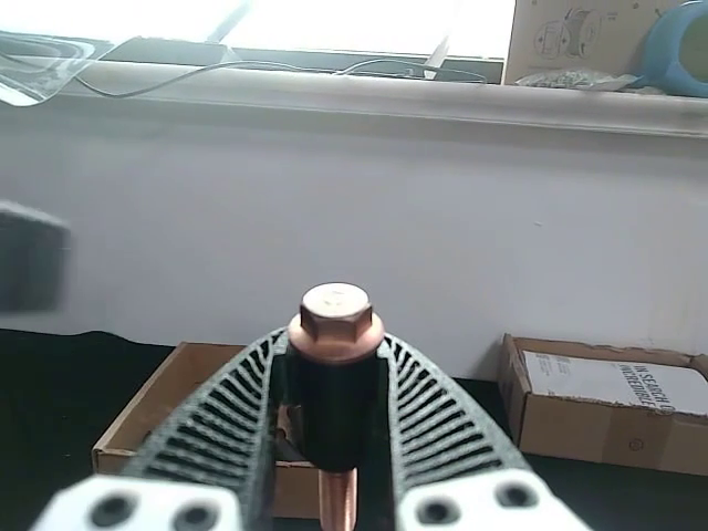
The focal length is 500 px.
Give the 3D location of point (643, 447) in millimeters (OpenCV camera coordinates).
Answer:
(212, 136, 363)

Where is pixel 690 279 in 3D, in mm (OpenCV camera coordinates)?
(288, 17, 425)

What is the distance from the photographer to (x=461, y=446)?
3.45 inches

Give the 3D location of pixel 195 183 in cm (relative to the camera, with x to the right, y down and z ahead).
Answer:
(-14.4, -7.1, 47.0)

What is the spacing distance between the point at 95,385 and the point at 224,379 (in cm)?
40.9

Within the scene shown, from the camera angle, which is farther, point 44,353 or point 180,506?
point 44,353

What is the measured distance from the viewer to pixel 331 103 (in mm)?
417

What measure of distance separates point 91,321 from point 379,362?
1.591ft

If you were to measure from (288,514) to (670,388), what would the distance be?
0.975ft

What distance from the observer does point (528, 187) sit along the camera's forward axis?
0.433m

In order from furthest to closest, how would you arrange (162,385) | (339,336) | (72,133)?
(72,133), (162,385), (339,336)

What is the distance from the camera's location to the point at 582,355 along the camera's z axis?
0.437 m

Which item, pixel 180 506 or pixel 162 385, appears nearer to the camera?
pixel 180 506

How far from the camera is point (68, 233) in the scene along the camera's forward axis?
1.625 feet

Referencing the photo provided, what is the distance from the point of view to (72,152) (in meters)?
0.472

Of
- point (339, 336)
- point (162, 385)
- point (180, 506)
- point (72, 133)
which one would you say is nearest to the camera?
point (180, 506)

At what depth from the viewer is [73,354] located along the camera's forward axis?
1.627 feet

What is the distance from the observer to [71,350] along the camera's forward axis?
0.505m

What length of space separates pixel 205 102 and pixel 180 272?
0.546 ft

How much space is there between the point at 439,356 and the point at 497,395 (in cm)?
6.2

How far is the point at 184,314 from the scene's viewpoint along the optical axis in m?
0.508

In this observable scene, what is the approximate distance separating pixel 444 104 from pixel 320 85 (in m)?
0.101

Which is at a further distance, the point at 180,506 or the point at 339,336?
the point at 339,336
